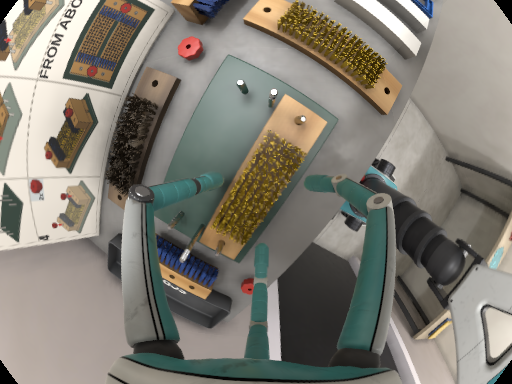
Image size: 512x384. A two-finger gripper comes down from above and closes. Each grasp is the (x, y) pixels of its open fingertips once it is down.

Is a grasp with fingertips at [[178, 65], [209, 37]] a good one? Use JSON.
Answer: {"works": true}

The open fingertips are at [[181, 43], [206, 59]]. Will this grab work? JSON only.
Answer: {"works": true}

